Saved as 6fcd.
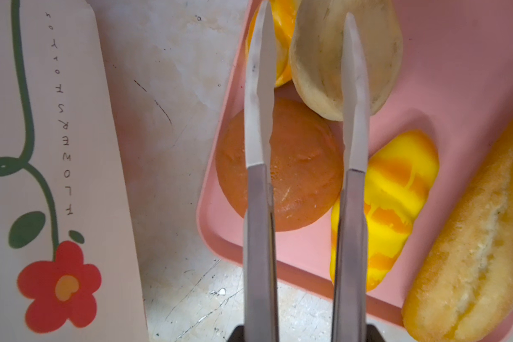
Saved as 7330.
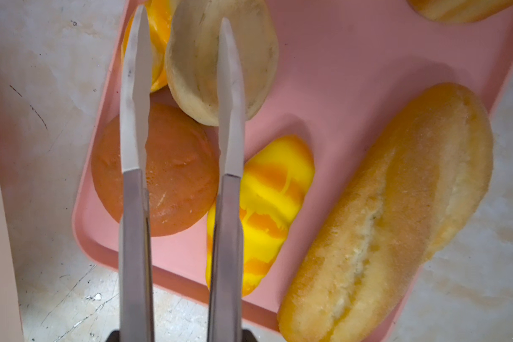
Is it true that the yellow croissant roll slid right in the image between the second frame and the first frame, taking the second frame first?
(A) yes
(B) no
(A) yes
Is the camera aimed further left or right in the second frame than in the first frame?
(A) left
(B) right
(B) right
